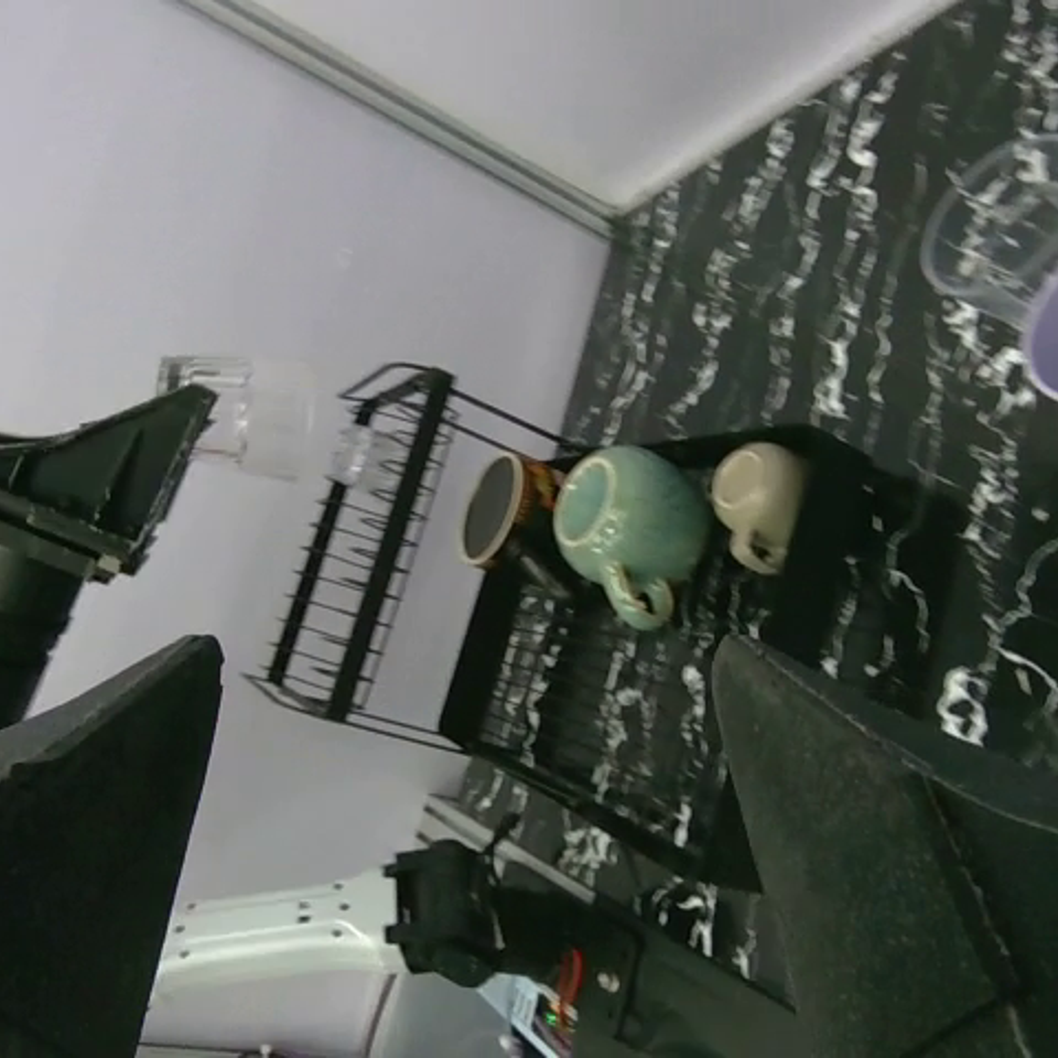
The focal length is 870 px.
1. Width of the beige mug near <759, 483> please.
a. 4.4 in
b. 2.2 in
b.
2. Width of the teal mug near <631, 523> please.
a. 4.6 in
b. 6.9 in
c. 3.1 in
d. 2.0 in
a.
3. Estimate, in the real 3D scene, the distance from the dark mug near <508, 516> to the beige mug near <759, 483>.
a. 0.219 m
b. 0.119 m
a.
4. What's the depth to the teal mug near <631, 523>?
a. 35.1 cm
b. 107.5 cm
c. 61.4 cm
c.
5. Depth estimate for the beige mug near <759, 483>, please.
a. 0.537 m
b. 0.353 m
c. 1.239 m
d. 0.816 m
a.
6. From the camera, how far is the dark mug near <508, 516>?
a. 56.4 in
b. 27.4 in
b.
